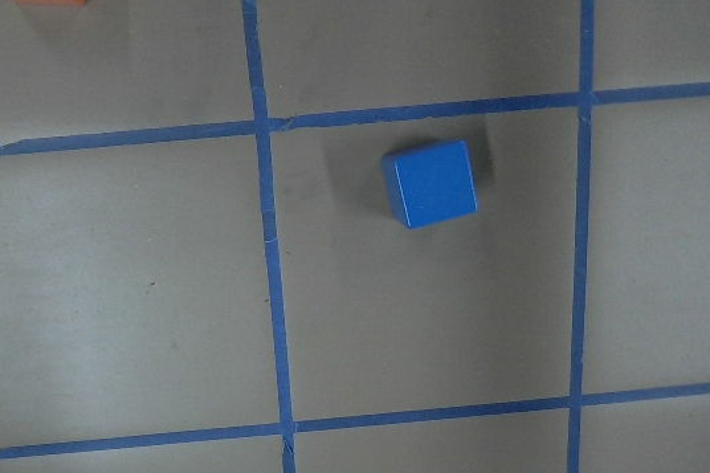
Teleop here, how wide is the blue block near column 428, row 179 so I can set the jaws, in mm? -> 58 mm
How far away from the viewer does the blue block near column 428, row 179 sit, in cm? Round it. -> 41 cm
